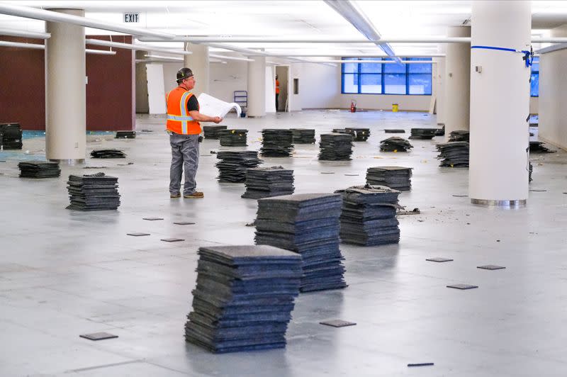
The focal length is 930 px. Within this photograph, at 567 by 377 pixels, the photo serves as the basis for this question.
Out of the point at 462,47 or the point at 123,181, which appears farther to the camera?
the point at 462,47

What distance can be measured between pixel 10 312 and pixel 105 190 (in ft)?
21.8

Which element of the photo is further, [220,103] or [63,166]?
[63,166]

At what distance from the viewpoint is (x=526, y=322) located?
7113 millimetres

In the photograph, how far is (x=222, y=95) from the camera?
224 ft

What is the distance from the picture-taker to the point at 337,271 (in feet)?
27.5

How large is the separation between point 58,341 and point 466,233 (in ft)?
21.9

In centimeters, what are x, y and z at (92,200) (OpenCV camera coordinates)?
(-284, 17, 1375)

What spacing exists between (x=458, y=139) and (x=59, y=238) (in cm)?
1769

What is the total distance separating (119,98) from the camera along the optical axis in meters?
37.1

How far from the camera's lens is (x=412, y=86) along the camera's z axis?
75.1 m

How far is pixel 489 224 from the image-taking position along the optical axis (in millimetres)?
12594

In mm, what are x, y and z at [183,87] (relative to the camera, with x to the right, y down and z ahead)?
(-1641, -1652, 15148)

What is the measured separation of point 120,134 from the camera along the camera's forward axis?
111ft

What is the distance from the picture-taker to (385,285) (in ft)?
27.9

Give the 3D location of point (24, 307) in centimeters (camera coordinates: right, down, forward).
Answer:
(-209, 96, 748)

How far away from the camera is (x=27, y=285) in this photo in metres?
8.35

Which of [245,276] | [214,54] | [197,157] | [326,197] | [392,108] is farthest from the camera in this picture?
[392,108]

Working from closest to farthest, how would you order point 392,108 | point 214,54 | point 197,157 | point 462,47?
point 197,157 → point 462,47 → point 214,54 → point 392,108

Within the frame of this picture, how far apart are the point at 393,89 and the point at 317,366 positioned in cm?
7141

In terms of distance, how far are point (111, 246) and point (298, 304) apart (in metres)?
3.60

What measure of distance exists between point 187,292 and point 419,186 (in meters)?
10.2

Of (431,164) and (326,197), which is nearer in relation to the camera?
(326,197)
